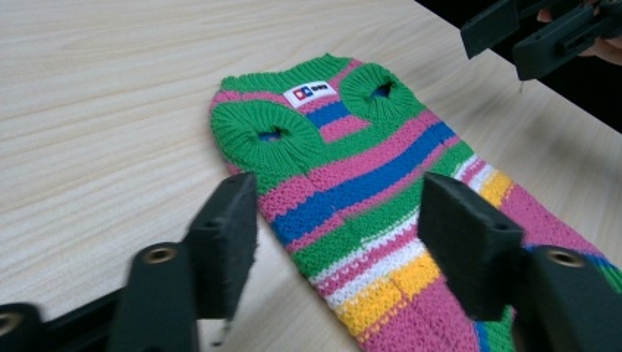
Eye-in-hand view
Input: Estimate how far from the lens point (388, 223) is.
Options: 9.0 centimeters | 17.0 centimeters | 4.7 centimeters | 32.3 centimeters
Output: 17.0 centimeters
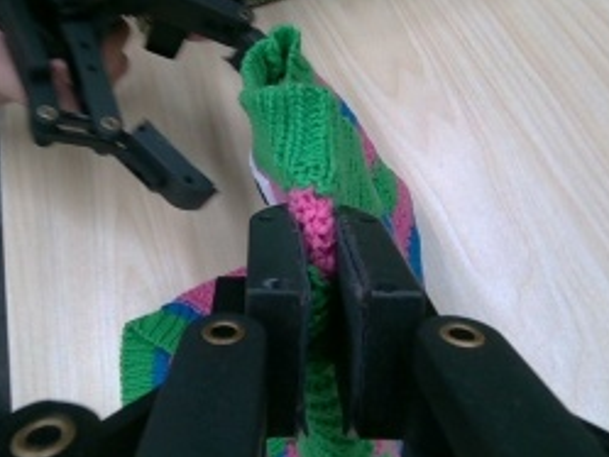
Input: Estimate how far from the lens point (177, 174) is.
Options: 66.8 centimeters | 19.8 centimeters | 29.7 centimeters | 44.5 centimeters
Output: 19.8 centimeters
